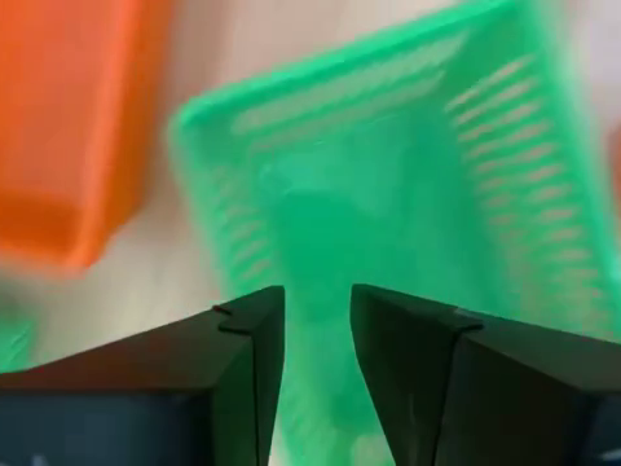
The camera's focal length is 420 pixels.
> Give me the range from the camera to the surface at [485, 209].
The distance between the lens and the surface at [485, 209] is 20.0cm.
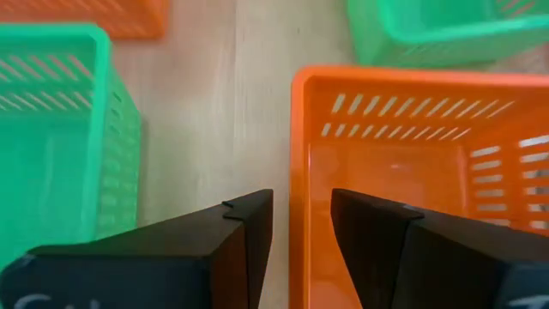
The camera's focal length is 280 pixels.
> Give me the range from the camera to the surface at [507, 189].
The distance between the lens and the surface at [507, 189] is 15.3cm.
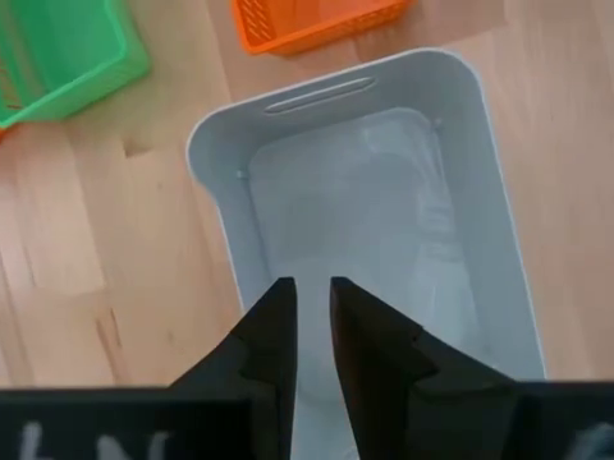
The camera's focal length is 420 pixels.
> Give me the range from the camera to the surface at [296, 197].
The distance between the lens and the surface at [296, 197] is 28.3cm.
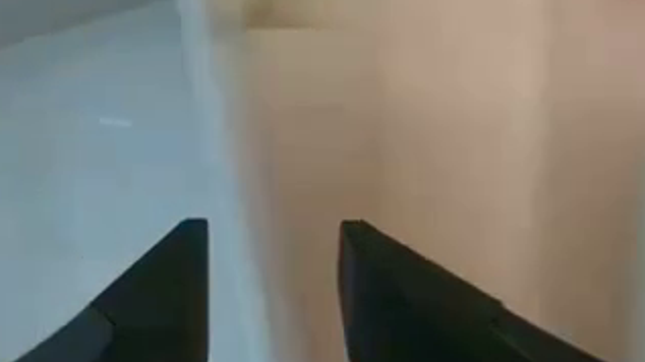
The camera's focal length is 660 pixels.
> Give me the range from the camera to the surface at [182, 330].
The distance between the lens and the surface at [182, 330] is 6.8cm.
